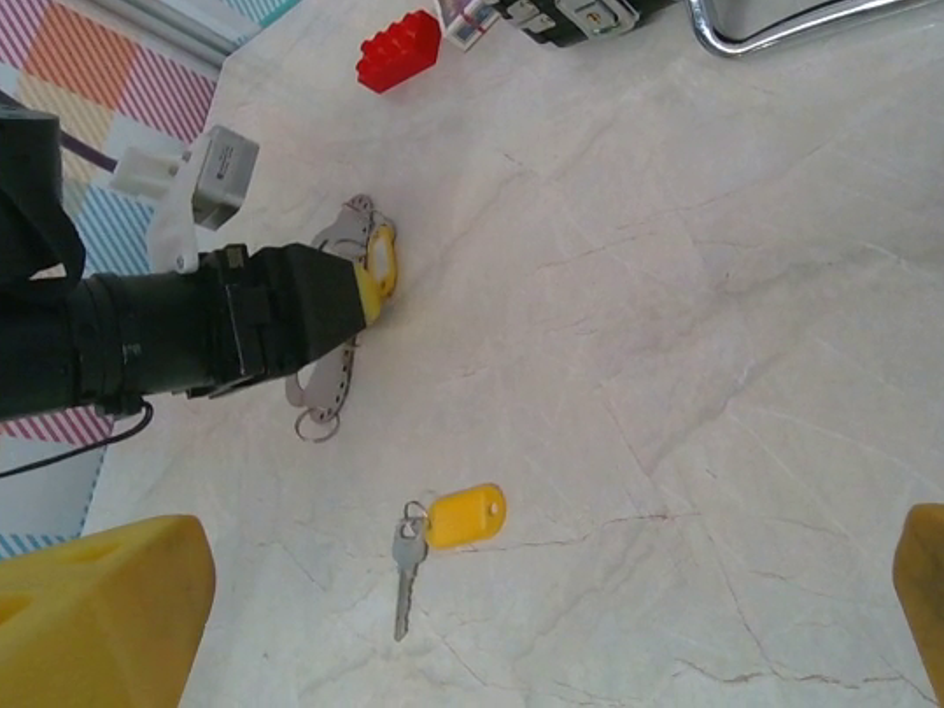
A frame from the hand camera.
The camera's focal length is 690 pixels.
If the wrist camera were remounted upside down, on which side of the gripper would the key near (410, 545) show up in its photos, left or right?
right
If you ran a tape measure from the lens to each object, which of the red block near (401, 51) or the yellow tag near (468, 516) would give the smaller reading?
the yellow tag
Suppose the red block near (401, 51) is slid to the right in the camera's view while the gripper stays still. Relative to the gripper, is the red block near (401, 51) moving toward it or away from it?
toward it
